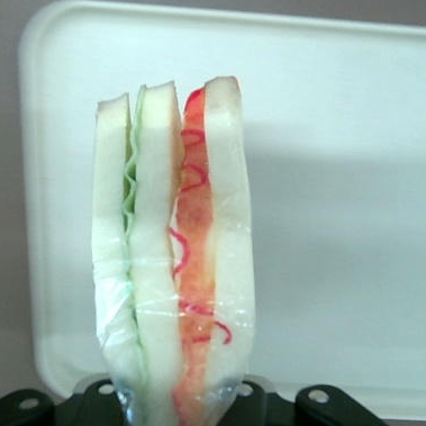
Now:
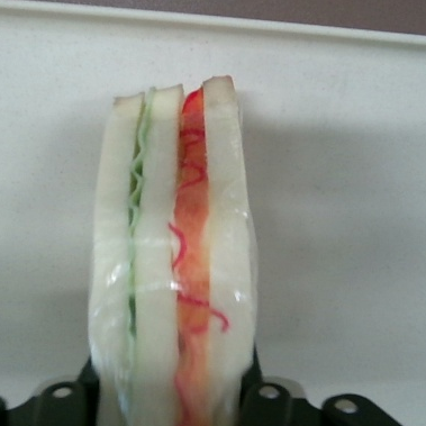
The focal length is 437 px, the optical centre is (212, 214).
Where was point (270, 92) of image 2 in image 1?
[370, 75]
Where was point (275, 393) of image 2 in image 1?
on the gripper
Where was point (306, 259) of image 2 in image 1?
[390, 200]
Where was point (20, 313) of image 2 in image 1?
hidden
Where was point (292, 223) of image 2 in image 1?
[381, 172]
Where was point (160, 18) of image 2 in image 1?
[297, 22]
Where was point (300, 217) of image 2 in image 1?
[388, 168]
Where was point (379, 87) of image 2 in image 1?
out of view
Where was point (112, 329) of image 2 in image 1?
moved
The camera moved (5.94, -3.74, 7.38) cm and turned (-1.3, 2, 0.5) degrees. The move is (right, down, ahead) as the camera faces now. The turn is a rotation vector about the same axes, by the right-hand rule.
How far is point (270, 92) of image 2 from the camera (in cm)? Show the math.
In image 1: (370, 75)
Lens distortion: small
Without the rotation = (370, 75) rotated by (1.3, -2, -0.5) degrees = (353, 64)
Disparity in x = 353 − 270 = 83 px
Pixels from centre = 353 − 212 = 141 px
Depth = (focal length × move right − pixels from centre × move ahead) ÷ disparity = (437 × 5.94 − 141 × 7.38) ÷ 83 = (2595.78 − 1040.58) ÷ 83 = 1555.2 ÷ 83 = 18.7 cm
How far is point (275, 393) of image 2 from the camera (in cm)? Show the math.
In image 1: it moves with the camera, so can't triangulate
Depth by eye ≈ 11.4 cm
